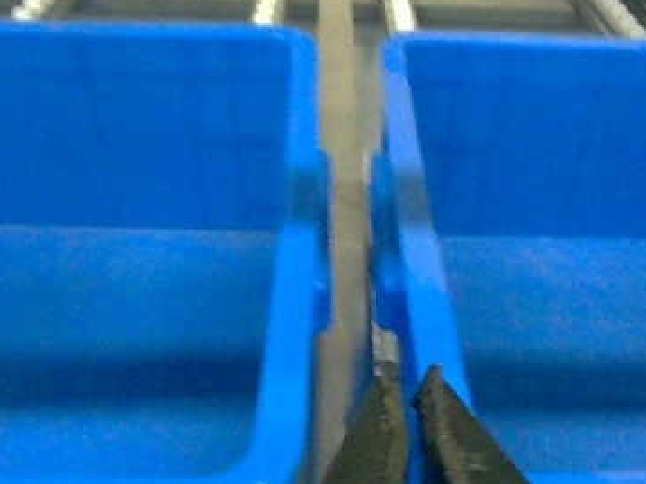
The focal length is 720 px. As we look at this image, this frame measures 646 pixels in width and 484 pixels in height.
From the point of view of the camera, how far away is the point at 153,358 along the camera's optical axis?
45.1 cm

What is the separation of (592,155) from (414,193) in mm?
229

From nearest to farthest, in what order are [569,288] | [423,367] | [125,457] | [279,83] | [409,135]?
[423,367]
[409,135]
[125,457]
[279,83]
[569,288]

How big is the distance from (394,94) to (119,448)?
0.814 feet

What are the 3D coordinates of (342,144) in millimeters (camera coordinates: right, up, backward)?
(17, 79, -588)

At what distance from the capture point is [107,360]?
1.480 feet

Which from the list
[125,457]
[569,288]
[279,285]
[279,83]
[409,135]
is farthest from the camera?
[569,288]

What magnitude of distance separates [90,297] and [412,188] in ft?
0.857

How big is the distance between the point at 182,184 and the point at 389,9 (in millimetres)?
522

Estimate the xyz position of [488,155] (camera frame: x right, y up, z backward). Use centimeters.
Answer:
(11.4, 5.9, -49.2)

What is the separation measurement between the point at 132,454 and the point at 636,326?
334 millimetres

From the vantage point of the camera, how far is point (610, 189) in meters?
0.513

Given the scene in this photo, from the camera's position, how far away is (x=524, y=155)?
19.39 inches

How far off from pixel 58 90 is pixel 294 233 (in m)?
0.242

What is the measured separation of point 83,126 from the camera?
0.476m

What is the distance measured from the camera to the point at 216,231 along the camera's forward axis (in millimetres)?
530

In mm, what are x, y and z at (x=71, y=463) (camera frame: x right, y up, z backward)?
(-138, -122, -400)

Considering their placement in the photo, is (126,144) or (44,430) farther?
(126,144)

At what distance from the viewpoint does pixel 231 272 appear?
1.644 ft

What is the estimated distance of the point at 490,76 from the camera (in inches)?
17.86

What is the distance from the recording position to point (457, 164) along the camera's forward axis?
1.628 feet

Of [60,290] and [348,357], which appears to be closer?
[348,357]

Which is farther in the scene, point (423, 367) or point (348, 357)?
point (348, 357)
